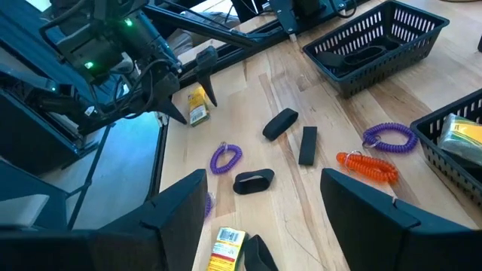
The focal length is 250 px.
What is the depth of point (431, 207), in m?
0.234
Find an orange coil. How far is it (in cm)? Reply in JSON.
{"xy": [370, 166], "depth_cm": 27.8}
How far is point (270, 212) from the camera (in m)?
0.299
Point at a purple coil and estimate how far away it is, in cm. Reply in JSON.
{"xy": [370, 135], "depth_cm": 30.2}
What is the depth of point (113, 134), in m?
2.282
